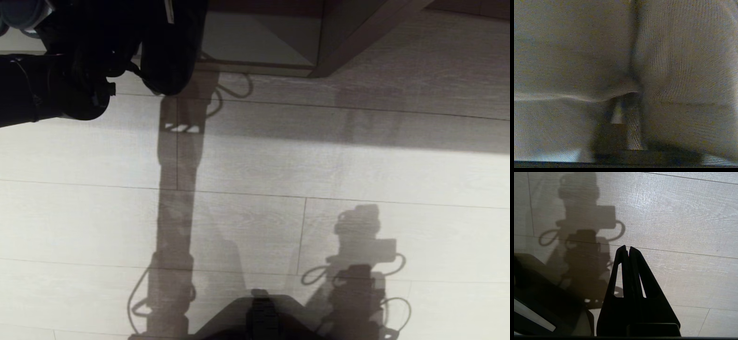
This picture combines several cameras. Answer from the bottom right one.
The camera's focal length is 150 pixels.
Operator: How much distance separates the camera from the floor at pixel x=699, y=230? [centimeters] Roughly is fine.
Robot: Roughly 45 cm
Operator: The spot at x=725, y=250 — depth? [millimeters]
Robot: Roughly 476 mm
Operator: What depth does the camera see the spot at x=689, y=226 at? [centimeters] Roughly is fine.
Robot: Roughly 44 cm
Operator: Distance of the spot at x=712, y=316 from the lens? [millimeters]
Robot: Roughly 579 mm
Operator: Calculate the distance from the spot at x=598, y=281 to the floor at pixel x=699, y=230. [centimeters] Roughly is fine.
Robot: Roughly 35 cm
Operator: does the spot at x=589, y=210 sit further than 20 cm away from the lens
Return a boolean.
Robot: True
